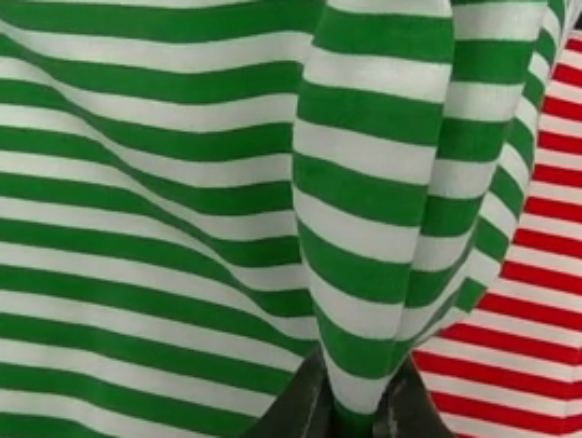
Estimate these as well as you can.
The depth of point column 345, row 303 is 11.9cm.
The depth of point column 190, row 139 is 17.4cm.
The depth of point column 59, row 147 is 20.0cm.
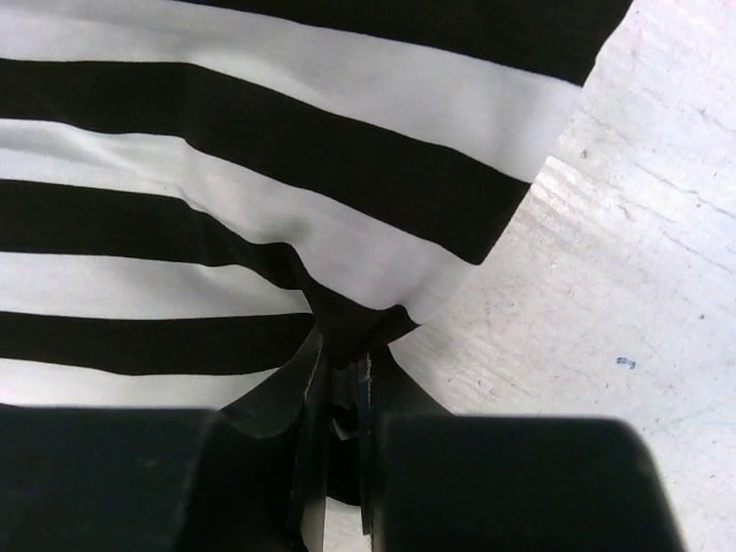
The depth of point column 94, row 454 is 3.1cm.
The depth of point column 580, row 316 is 14.6cm.
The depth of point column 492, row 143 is 13.0cm.
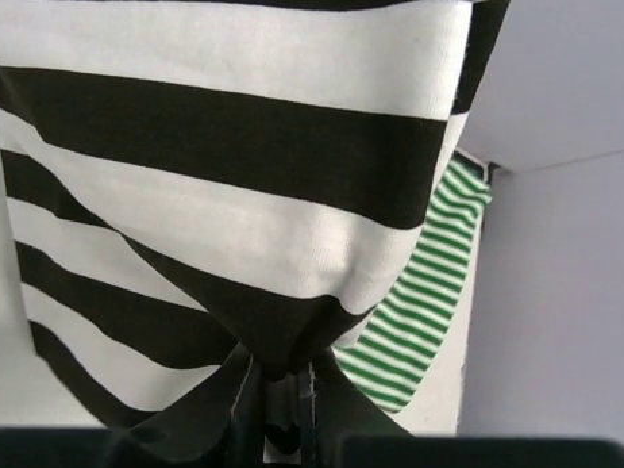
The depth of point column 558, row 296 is 46.8cm.
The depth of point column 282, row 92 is 13.5cm.
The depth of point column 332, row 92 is 13.3cm.
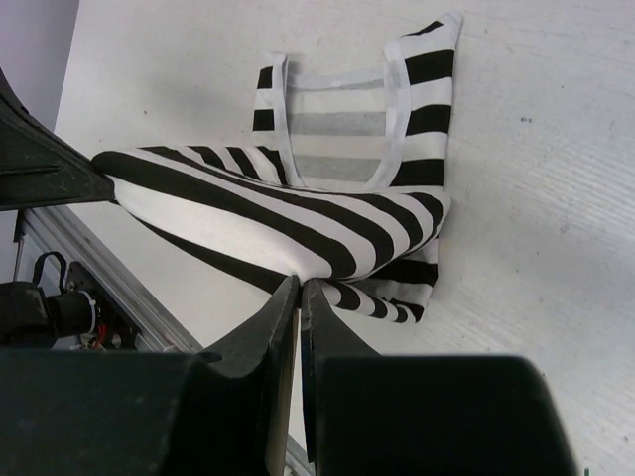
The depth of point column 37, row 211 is 71.5cm.
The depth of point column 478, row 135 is 27.8cm.
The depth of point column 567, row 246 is 24.9cm.
